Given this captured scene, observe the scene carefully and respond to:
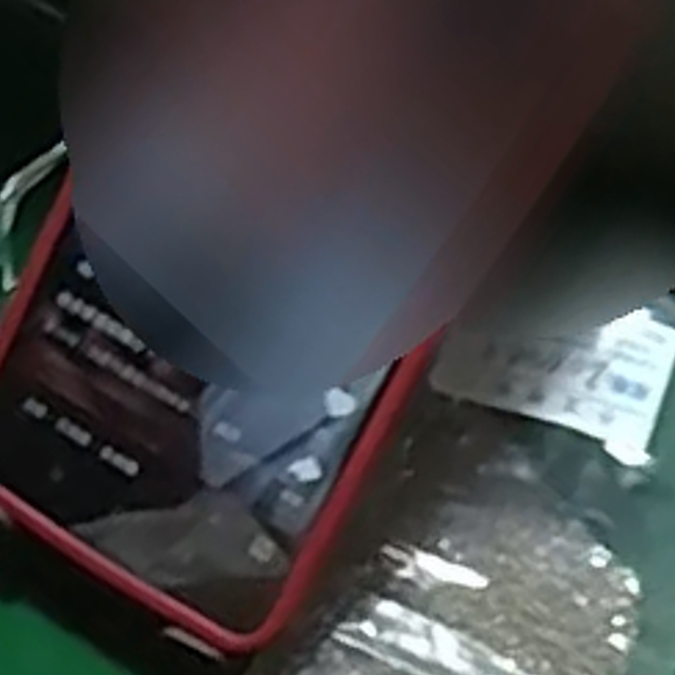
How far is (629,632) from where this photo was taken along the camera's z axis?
1.050 ft

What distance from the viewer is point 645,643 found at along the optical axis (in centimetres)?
31.8

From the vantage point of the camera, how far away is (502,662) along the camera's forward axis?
31.4cm

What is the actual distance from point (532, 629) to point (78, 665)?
3.66 inches

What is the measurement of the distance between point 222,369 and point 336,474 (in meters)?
0.03

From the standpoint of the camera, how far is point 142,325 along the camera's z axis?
0.30 meters

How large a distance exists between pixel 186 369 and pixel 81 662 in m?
0.07

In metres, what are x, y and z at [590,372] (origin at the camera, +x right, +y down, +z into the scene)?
(0.052, 0.007, 0.321)

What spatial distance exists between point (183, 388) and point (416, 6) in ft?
0.28

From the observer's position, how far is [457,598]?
0.32 metres

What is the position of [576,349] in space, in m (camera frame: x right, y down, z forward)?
(0.050, 0.002, 0.323)

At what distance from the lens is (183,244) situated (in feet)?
0.99

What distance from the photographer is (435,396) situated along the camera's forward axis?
0.33 meters

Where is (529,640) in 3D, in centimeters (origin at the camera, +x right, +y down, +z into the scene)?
(3.9, 6.1, 31.7)

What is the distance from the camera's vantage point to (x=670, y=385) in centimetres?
31.9

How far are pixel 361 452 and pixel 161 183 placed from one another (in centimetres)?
6.5

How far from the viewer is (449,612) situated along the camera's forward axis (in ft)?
1.04
